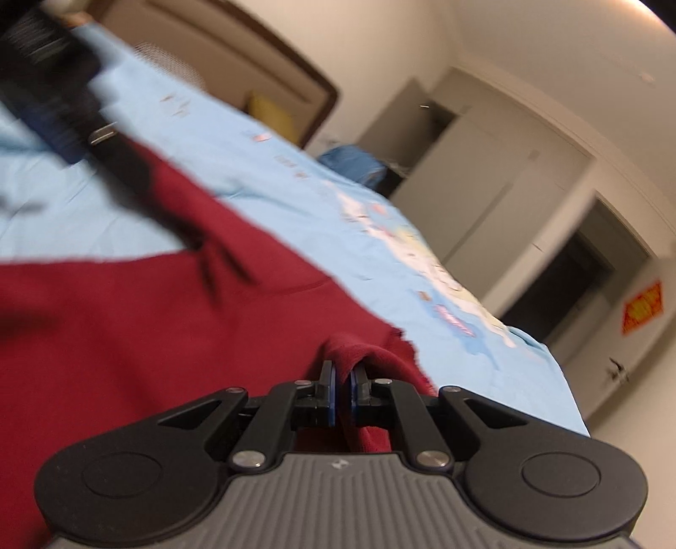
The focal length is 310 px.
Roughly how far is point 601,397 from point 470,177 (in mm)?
2175

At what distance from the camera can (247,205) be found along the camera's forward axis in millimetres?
461

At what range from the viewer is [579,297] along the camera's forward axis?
3.406 metres

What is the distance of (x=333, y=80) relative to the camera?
206.2cm

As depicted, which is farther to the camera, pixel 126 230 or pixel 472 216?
pixel 472 216

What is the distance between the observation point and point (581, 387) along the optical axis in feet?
5.548

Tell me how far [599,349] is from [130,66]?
3.008 m

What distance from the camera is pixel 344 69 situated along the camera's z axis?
203.5 centimetres

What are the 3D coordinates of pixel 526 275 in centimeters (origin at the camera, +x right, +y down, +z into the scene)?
(161.8, -15.5, 242.3)

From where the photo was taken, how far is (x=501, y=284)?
2.526m

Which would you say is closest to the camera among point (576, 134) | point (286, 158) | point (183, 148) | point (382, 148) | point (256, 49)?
point (183, 148)

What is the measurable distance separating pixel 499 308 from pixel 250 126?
244.8cm

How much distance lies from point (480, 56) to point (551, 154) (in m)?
1.336

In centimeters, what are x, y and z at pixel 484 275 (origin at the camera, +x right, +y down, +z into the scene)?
(126.0, -15.3, 258.9)

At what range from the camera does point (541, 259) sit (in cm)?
234.9

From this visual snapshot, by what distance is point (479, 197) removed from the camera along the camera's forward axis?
257.8cm

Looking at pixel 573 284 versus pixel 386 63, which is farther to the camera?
pixel 573 284

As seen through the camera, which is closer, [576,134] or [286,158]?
[286,158]

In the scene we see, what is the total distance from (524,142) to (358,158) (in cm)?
162.0

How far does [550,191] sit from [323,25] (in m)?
2.343

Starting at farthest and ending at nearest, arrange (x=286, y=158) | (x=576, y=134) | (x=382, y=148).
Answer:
(x=382, y=148)
(x=576, y=134)
(x=286, y=158)

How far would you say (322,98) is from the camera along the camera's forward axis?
6.338 feet

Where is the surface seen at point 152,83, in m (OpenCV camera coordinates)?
(-0.464, -0.509, 0.520)
